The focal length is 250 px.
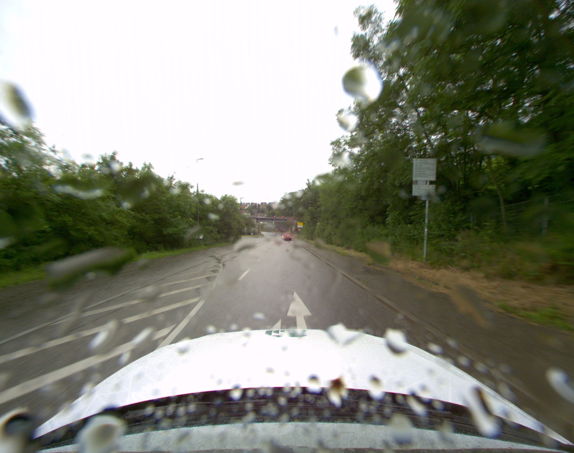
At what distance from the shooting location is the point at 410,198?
14.0 meters

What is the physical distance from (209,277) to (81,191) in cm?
982

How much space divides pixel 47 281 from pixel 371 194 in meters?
18.6

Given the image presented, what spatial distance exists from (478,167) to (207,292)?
1591 cm

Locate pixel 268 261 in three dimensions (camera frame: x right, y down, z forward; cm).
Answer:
(-103, 191, 1383)

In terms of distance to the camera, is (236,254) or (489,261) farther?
(236,254)

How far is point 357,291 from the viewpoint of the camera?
6.57 meters

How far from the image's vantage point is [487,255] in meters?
6.99

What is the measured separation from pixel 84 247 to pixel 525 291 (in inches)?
694

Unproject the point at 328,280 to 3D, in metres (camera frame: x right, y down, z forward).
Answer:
(1.37, 1.75, 8.24)

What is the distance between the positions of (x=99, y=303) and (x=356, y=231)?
49.1 ft

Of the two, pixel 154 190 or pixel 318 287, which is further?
pixel 154 190

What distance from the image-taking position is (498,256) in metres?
6.57

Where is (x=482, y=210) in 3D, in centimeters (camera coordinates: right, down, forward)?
(1091, -85, 1432)

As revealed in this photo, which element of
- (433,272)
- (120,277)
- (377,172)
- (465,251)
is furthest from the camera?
(377,172)

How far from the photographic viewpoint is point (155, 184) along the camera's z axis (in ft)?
67.4

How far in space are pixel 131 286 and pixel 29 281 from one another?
161 inches

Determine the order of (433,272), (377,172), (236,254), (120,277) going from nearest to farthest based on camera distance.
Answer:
(433,272) < (120,277) < (377,172) < (236,254)

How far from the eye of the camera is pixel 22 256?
376 inches

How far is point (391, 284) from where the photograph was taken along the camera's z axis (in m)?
7.25

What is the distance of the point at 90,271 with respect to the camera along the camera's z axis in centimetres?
1058

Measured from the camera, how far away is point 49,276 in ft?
29.3
